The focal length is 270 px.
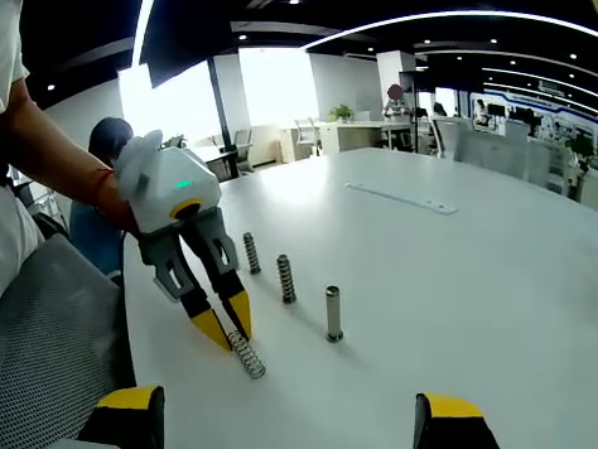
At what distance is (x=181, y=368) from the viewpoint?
0.216 metres

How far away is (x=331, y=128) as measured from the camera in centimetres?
400.6

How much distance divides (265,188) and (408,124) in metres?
3.964

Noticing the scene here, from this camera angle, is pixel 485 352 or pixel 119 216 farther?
pixel 119 216

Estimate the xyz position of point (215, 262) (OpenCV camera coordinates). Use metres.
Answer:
(-0.080, 0.036, 0.246)

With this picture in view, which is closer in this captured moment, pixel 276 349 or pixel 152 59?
pixel 276 349

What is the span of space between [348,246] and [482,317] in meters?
0.223

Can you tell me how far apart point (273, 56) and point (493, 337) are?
18.010 feet

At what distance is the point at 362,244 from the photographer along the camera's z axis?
16.10 inches

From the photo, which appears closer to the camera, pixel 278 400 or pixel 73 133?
pixel 278 400

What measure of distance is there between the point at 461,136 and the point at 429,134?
3.701 metres

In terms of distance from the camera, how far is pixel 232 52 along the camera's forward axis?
408.1 centimetres

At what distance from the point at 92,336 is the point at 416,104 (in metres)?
4.317

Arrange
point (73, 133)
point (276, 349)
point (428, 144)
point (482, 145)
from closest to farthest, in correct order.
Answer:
point (276, 349)
point (482, 145)
point (73, 133)
point (428, 144)

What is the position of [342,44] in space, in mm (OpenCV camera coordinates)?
(1002, -4012, 4906)

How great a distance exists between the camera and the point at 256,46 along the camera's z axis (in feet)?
14.117

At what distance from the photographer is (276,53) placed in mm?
4472

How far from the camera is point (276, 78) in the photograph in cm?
461.7

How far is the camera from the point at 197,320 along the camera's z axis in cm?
21.7

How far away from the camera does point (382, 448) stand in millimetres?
132

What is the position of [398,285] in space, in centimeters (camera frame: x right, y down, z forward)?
(12.1, 7.1, 30.3)

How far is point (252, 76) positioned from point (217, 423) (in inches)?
204.86

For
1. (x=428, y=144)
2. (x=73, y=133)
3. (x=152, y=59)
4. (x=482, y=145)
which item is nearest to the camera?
(x=482, y=145)
